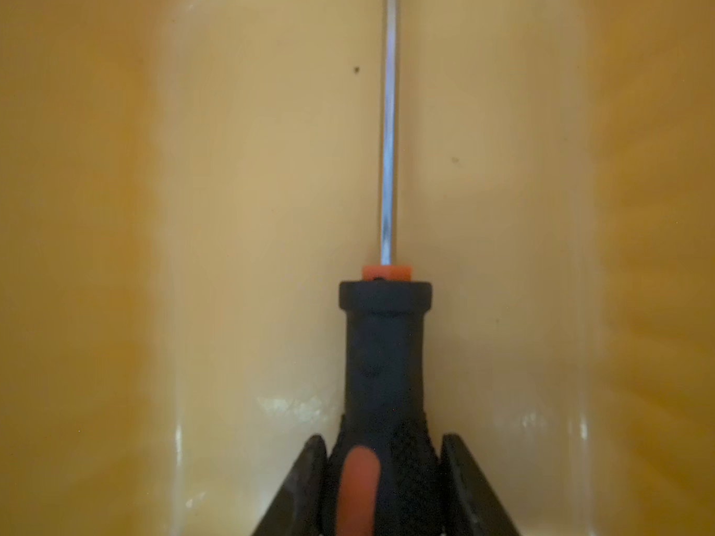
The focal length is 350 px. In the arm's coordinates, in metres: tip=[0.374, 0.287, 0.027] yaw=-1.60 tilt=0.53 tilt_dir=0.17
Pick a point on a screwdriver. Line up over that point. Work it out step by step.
Screwdriver: pixel (380, 476)
Where the gripper would land: (380, 449)
Error right in the image ≈ 0.003 m
Error up in the image ≈ 0.005 m, ignoring height (the point only appears below the landing spot because of the viewpoint)
Image right, in the arm's axes = (cos(yaw), sin(yaw)) = (cos(-1.60), sin(-1.60)) = (-0.029, -1.000)
Image up, in the arm's axes = (-sin(yaw), cos(yaw)) = (1.000, -0.029)
Move = error right × image right + error up × image up = 0.003 × (-0.029, -1.000) + 0.005 × (1.000, -0.029) = (0.005, -0.003) m
New position = tip + move = (0.374, 0.287) + (0.005, -0.003) = (0.379, 0.284) m
Length of the move = √(0.005² + (-0.003)²) = 0.006 m
Already lined up (within 0.02 m)? 0.006 < 0.02, so yes
